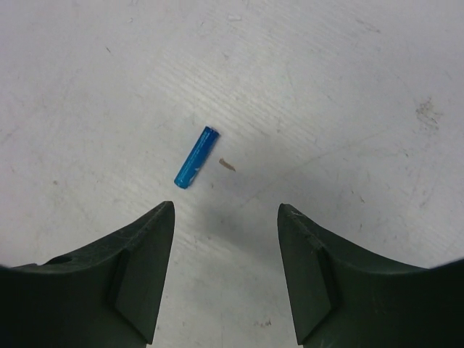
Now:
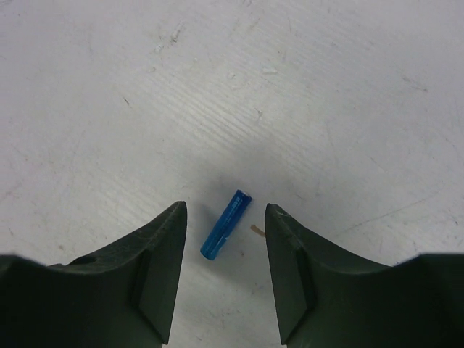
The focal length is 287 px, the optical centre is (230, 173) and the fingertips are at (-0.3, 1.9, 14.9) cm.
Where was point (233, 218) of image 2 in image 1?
[202, 151]
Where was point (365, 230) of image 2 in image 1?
[322, 163]
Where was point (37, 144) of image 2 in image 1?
[32, 91]
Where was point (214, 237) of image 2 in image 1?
[185, 168]
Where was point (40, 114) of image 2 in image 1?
[34, 64]
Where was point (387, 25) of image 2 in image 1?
out of view
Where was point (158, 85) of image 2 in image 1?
[135, 34]
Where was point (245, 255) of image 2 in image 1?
[214, 187]
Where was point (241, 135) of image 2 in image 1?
[210, 78]
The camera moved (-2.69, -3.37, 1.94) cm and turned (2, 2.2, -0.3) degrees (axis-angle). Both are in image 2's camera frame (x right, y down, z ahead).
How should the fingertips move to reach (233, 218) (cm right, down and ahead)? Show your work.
Same point in image 1: (202, 151)
Lens distortion: small
Corrected for the turn = (202, 151) rotated by (-2, -2.2, 0.3) degrees = (191, 161)
Disparity in y = 161 - 218 = -57 px
Pixels from centre = 161 - 173 = -12 px
Depth = (focal length * move down - pixels from centre * move ahead) / disparity = (287 * (-3.37) - (-12) * 1.94) / (-57) = (-967.19 - (-23.28)) / (-57) = -943.91 / (-57) = 16.6 cm
Right of the camera = (x - centre x) * depth / focal length = (233 - 230) * 16.6 / 287 = 0.2 cm
Down from the camera = (y - centre y) * depth / focal length = (218 - 173) * 16.6 / 287 = 2.6 cm
Offset = (right, down, depth) - fingertips = (0.2, 2.6, 16.6) - (-0.3, 1.9, 14.9) = (0.5, 0.7, 1.7) cm
Between the fingers? maybe
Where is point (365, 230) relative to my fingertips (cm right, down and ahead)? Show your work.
Same point in image 1: (322, 163)
Lens distortion: small
Corrected for the turn = (322, 163) rotated by (-2, -2.2, 0.3) degrees = (310, 174)
Disparity in y = 174 - 230 = -56 px
Pixels from centre = 174 - 173 = 1 px
Depth = (focal length * move down - pixels from centre * move ahead) / disparity = (287 * (-3.37) - 1 * 1.94) / (-56) = (-967.19 - 1.94) / (-56) = -969.13 / (-56) = 17.3 cm
Right of the camera = (x - centre x) * depth / focal length = (365 - 230) * 17.3 / 287 = 8.1 cm
Down from the camera = (y - centre y) * depth / focal length = (230 - 173) * 17.3 / 287 = 3.4 cm
Offset = (right, down, depth) - fingertips = (8.1, 3.4, 17.3) - (-0.3, 1.9, 14.9) = (8.4, 1.5, 2.4) cm
Between the fingers? no
